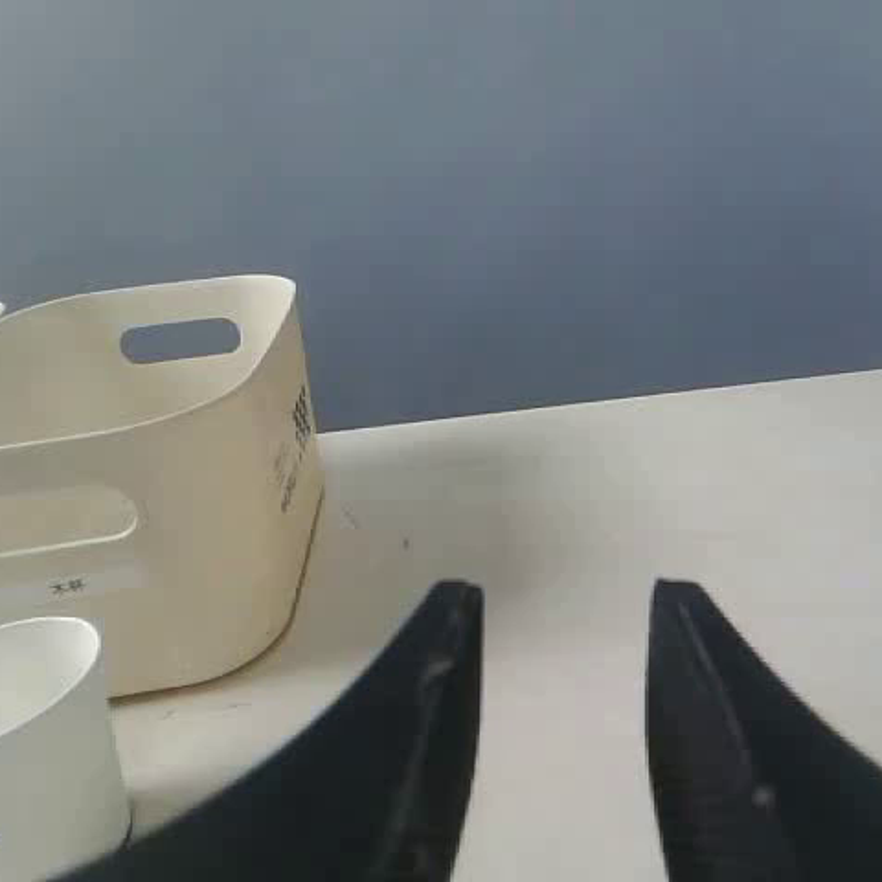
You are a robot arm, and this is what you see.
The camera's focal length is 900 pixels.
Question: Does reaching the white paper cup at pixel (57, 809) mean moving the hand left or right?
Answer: Left!

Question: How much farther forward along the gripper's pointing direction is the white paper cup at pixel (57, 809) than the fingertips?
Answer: That'd be 0.143 m.

